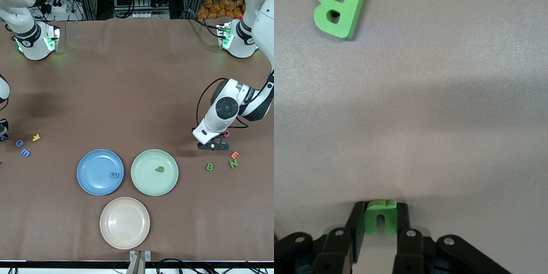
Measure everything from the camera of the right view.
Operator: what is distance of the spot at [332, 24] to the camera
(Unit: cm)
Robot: Around 12.2 cm.
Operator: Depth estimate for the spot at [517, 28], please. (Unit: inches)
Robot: Around 5.3 in.
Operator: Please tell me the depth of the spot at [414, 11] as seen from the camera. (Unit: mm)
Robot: Around 130 mm.
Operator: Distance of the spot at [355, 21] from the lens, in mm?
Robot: Around 126 mm.
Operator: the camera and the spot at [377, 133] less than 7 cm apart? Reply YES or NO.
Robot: NO.
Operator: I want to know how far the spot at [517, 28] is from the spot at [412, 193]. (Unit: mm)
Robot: Around 121 mm.
